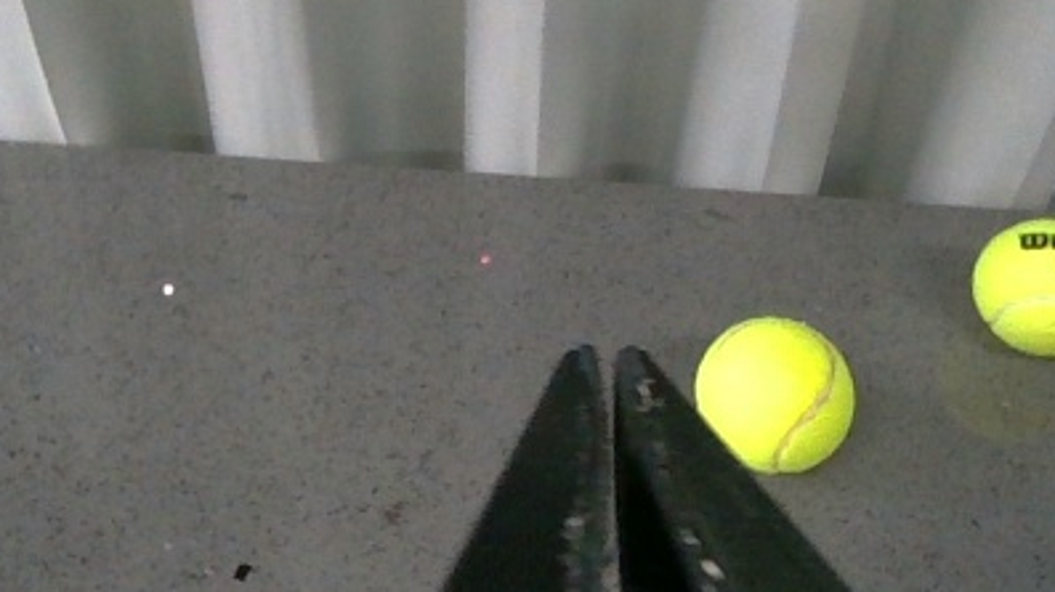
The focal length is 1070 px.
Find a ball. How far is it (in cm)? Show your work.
Position in the image: (774, 388)
Opposite edges: (720, 337), (832, 449)
Apparent span = sqrt((832 - 720)^2 + (449 - 337)^2) = 158 px
Actual span ≈ 6.5 cm
Depth = focal length * actual span / apparent span = 1070 * 6.5 / 158 = 44.0 cm
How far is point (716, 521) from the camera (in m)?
0.074
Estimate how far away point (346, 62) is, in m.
0.621
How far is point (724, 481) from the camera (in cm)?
7.9
